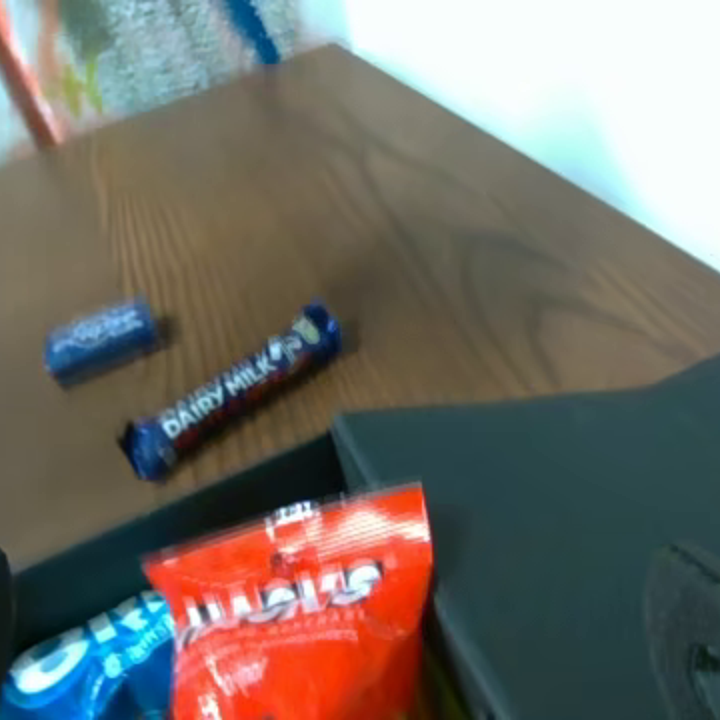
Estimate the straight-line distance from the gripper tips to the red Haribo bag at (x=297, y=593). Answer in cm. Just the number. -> 12.0
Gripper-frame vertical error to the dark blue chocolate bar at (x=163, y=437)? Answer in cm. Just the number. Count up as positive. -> -11.8
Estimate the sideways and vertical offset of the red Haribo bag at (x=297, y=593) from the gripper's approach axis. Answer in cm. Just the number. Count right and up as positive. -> [-0.8, -8.4]
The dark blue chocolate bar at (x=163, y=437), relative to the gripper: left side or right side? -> left
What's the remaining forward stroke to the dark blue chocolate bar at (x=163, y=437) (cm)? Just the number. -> 23.5
